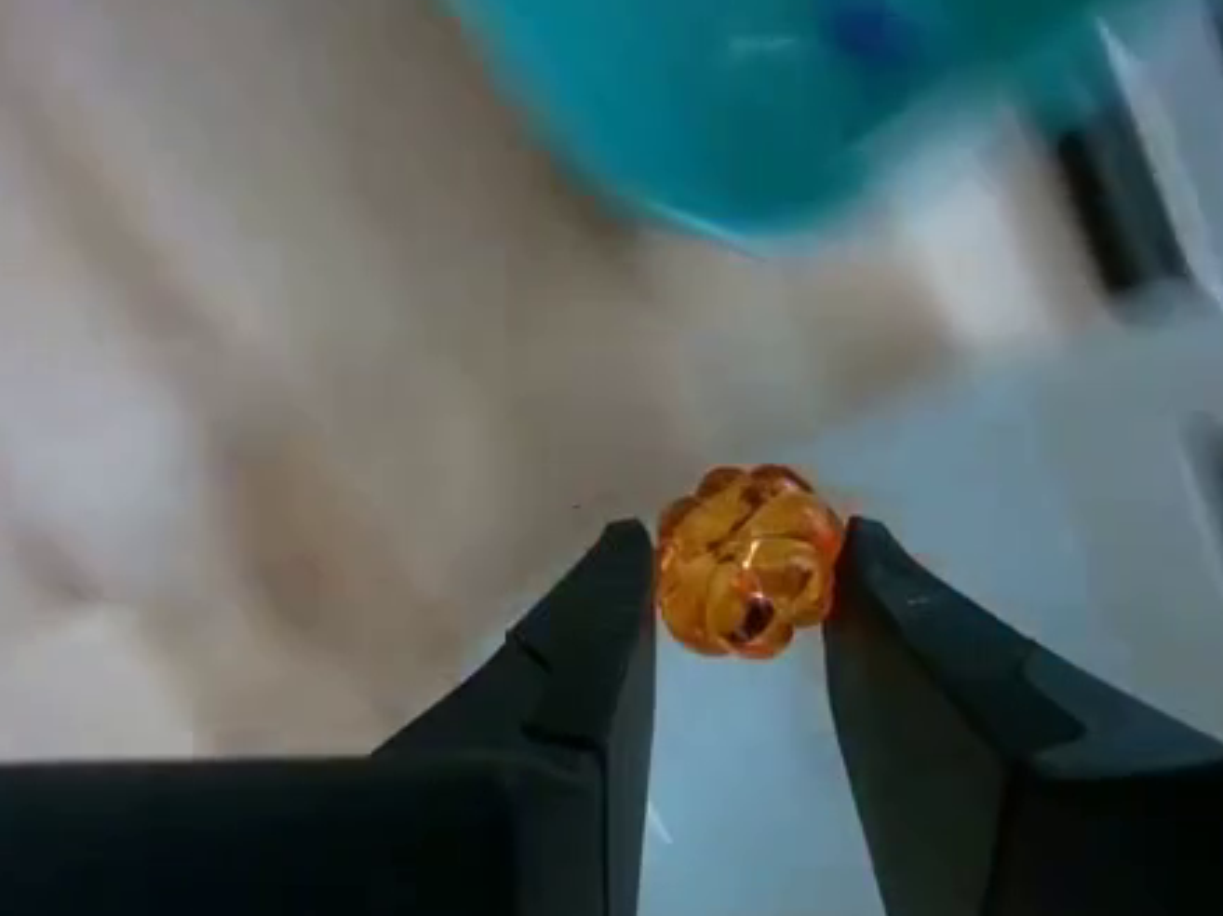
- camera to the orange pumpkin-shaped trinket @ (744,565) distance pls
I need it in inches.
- The depth is 4in.
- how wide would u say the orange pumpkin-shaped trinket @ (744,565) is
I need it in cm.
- About 2cm across.
